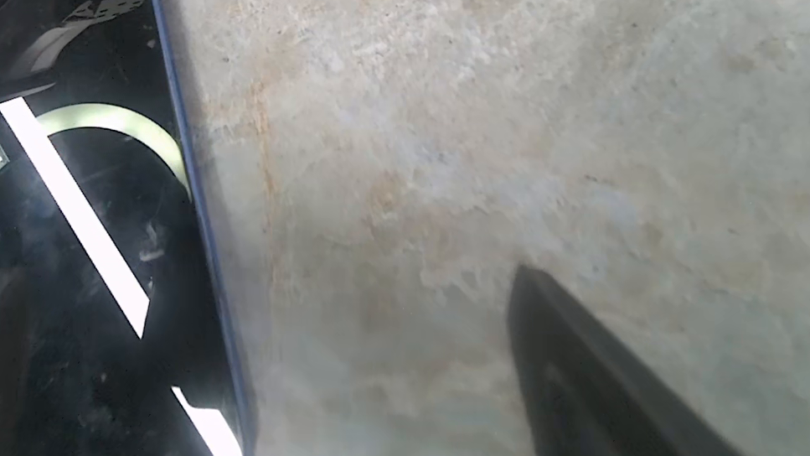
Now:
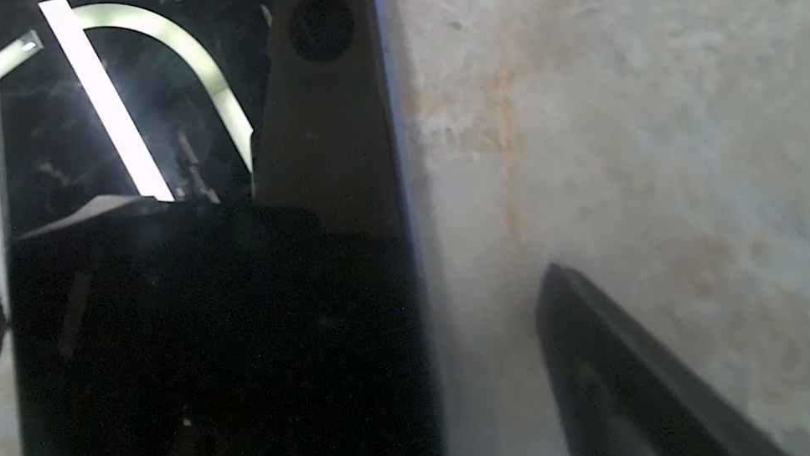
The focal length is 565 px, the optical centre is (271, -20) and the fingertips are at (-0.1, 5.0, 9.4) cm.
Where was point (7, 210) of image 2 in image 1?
out of view
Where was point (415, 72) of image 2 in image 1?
[203, 93]
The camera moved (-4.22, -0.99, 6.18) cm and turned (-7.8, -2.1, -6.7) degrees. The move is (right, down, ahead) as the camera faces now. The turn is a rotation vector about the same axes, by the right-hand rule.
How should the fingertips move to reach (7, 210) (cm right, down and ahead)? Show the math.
In image 1: out of view, so can't triangulate
Depth by eye ≈ 10.0 cm
Right of the camera ≈ -4.6 cm
Down from the camera ≈ 3.8 cm
Offset = (right, down, depth) − fingertips = (-4.6, 3.8, 10.0) − (-0.1, 5.0, 9.4) = (-4.5, -1.2, 0.6) cm
Between the fingers? maybe
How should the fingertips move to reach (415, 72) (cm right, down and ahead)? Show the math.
In image 1: (203, 93)
Lens distortion: small
With the camera's turn undone = (203, 93) rotated by (7.8, 2.1, 6.7) degrees = (217, 7)
Shift in x = 217 − 415 = -198 px
Pixels from centre = 217 − 271 = -54 px
Depth = (focal length × move right − pixels from centre × move ahead) / shift = (565 × (-4.22) − (-54) × 6.18) / (-198) = (-2384.3 − (-333.72)) / (-198) = -2050.58 / (-198) = 10.4 cm
Right of the camera = (x − centre x) × depth / focal length = (415 − 271) × 10.4 / 565 = 2.7 cm
Down from the camera = (y − centre y) × depth / focal length = (72 − (-20)) × 10.4 / 565 = 1.7 cm
Offset = (right, down, depth) − fingertips = (2.7, 1.7, 10.4) − (-0.1, 5.0, 9.4) = (2.8, -3.3, 1.0) cm
Between the fingers? no
